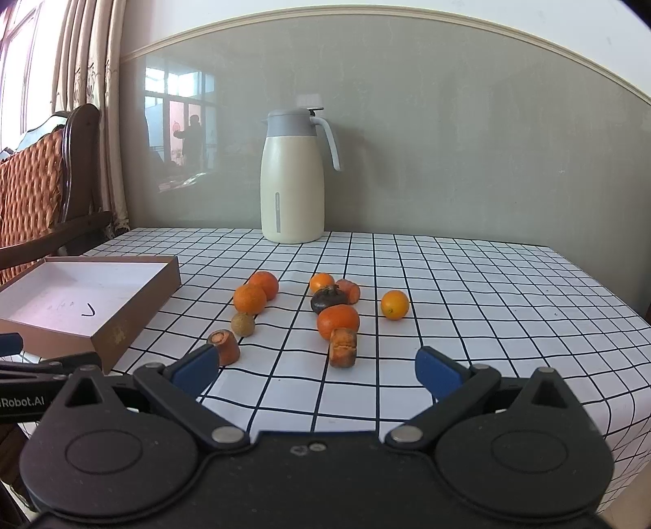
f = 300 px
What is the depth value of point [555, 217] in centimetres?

around 60.3 cm

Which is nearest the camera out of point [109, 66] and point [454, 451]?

point [454, 451]

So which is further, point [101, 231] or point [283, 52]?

point [101, 231]

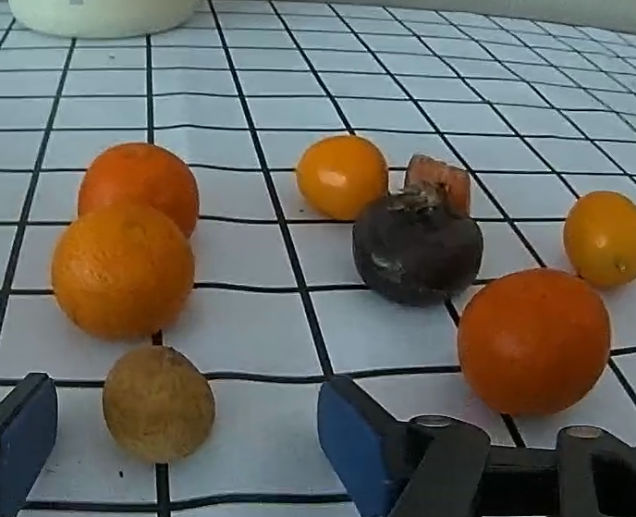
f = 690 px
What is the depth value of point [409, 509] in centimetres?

around 8.0 cm

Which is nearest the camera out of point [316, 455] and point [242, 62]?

point [316, 455]

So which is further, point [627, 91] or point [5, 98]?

point [627, 91]

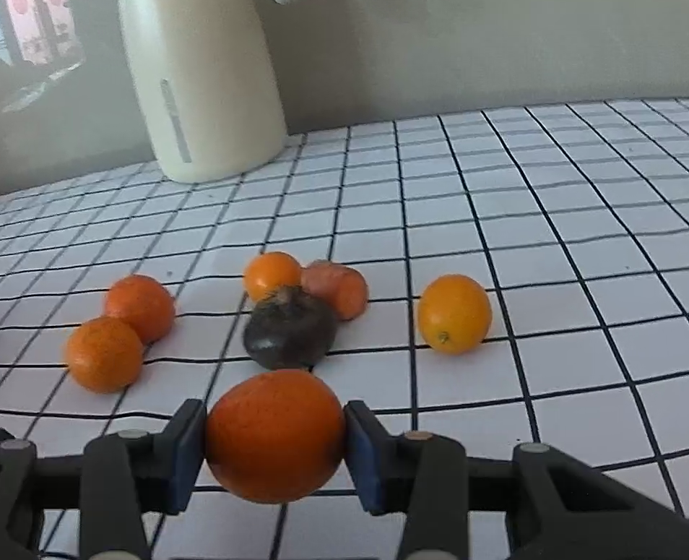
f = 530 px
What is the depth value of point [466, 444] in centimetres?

around 19.5 cm

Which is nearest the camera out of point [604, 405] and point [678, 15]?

point [604, 405]

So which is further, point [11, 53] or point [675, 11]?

point [11, 53]

